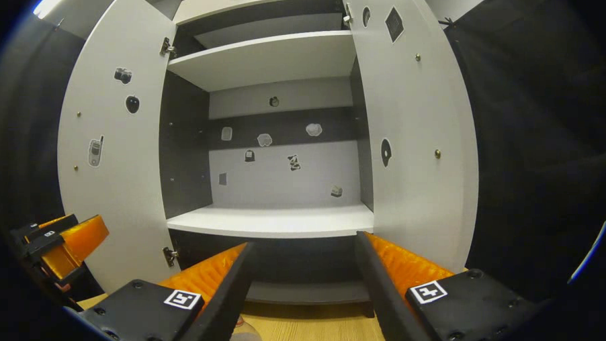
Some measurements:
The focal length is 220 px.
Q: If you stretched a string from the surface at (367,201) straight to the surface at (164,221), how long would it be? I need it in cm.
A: 54.7 cm
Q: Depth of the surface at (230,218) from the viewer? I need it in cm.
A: 53.4 cm
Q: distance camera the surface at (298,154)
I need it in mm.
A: 721 mm
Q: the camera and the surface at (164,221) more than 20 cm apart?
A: yes
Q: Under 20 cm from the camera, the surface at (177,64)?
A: no
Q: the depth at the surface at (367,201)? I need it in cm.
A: 59.7 cm
